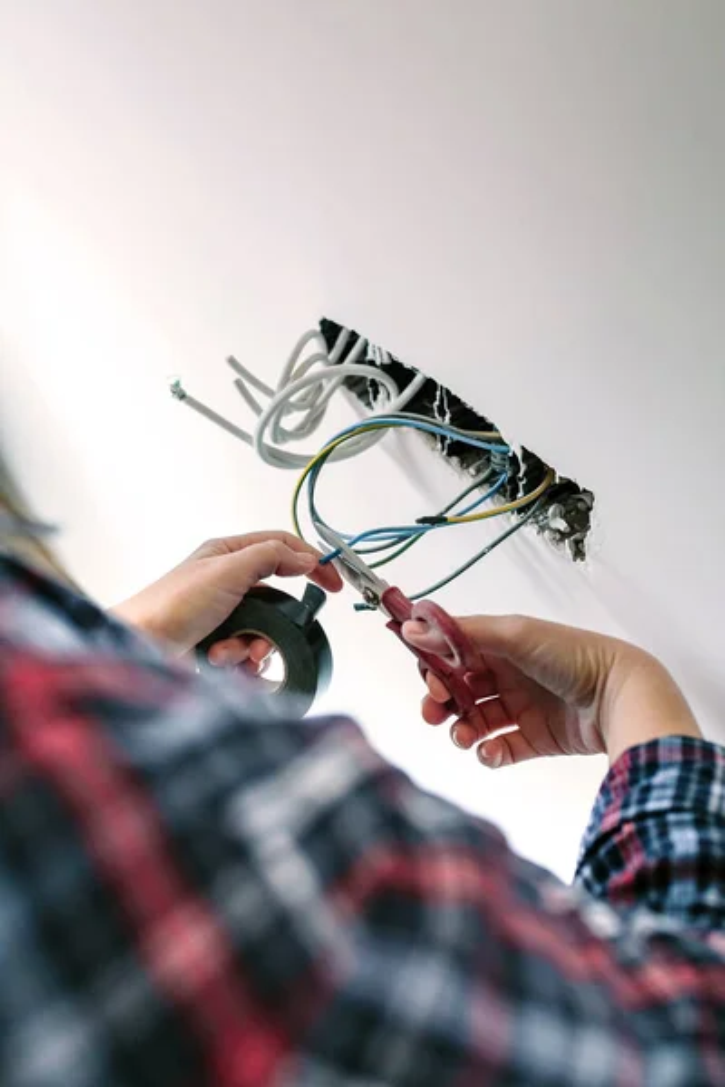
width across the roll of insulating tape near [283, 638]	7.5 centimetres.
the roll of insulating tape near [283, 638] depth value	69.8 centimetres.
